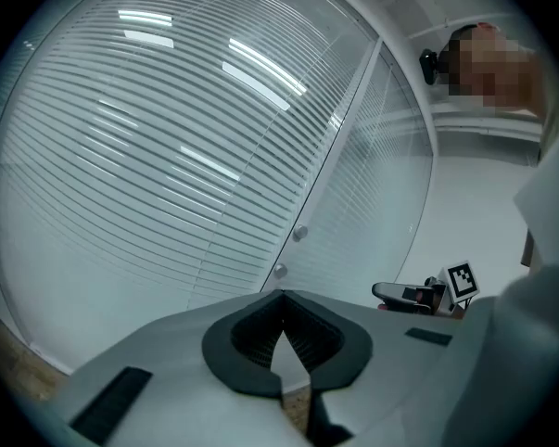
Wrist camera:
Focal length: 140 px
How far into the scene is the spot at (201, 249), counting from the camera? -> The depth is 28.0 cm.
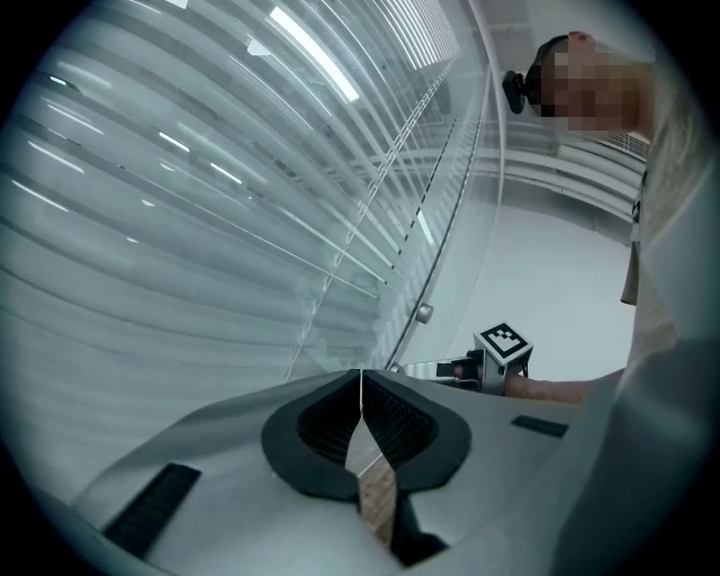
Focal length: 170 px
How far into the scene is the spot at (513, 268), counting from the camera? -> The depth is 126.0 cm.
